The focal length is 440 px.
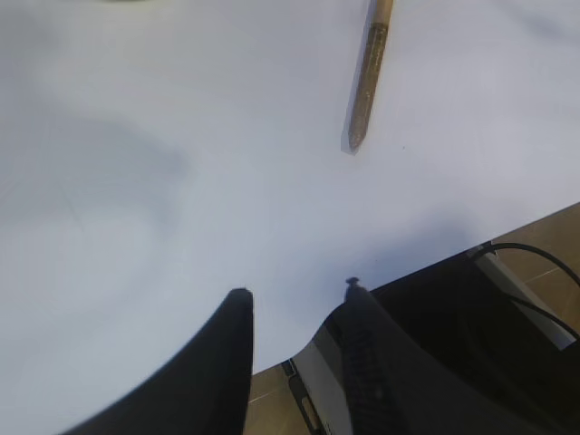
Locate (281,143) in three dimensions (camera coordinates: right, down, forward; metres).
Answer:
(-0.007, -0.045, 0.343)

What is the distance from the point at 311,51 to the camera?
1.113ft

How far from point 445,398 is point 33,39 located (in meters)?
0.35

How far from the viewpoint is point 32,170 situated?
0.33 metres

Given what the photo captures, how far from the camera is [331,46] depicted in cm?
34.0

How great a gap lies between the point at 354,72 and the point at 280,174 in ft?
0.32

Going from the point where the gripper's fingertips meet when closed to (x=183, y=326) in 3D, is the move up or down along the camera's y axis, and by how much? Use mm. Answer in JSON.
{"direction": "down", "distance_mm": 64}

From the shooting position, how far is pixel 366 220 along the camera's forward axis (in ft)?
1.17

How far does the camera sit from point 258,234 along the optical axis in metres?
0.35

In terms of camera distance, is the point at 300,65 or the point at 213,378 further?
the point at 300,65

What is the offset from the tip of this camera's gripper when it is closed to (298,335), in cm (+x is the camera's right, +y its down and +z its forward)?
(0.4, 7.5, 23.7)

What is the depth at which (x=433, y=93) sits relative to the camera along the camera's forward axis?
352mm

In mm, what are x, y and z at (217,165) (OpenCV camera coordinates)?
(-55, -28, 339)

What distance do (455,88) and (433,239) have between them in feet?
0.40

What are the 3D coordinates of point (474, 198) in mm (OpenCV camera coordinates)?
(149, -4, 363)

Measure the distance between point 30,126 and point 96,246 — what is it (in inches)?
3.86

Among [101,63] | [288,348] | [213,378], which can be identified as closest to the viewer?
[213,378]

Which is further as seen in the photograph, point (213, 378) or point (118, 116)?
point (118, 116)

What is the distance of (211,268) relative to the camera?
34.5 centimetres

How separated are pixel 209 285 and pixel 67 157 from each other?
14.1 centimetres

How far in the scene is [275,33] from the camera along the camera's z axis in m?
0.34

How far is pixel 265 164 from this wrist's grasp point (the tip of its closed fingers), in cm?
23.1

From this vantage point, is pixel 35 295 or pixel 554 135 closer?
pixel 35 295

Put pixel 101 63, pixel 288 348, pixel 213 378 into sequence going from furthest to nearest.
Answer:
pixel 288 348
pixel 101 63
pixel 213 378

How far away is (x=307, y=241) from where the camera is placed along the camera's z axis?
0.35m

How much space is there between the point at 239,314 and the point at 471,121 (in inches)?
12.34

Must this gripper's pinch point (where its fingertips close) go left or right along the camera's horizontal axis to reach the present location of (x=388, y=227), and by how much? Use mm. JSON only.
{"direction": "right", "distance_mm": 76}
